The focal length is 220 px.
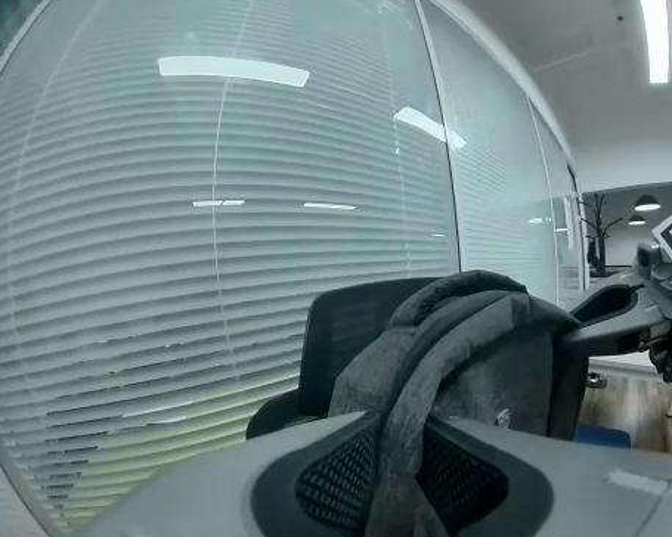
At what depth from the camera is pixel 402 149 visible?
0.50m

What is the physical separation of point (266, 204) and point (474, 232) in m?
0.55

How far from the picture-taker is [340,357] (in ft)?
0.88

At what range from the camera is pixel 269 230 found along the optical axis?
0.36m

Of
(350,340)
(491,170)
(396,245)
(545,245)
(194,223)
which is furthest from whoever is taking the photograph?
(545,245)

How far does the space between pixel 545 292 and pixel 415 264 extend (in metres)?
1.01

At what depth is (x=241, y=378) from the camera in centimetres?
31.7

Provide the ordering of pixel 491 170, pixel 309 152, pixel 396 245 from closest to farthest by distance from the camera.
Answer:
pixel 309 152, pixel 396 245, pixel 491 170

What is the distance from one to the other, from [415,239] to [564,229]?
1712 mm

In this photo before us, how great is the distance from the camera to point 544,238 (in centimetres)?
89.0

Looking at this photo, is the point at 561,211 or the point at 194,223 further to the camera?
the point at 561,211

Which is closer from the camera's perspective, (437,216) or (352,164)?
(352,164)

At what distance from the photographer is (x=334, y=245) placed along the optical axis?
40.6 cm

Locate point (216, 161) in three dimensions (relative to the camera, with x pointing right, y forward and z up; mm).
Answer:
(-191, 339, 170)

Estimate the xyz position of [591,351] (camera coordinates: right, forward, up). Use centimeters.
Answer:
(20.7, 9.9, -6.1)

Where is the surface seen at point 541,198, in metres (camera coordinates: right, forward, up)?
(1.105, 0.914, 0.454)

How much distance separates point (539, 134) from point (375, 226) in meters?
1.69

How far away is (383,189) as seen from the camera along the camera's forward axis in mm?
463

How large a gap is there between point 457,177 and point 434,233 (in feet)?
0.67

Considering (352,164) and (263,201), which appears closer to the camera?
(263,201)

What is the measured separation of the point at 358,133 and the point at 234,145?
0.24m

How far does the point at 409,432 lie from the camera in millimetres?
72

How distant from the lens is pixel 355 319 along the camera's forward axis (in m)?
0.29
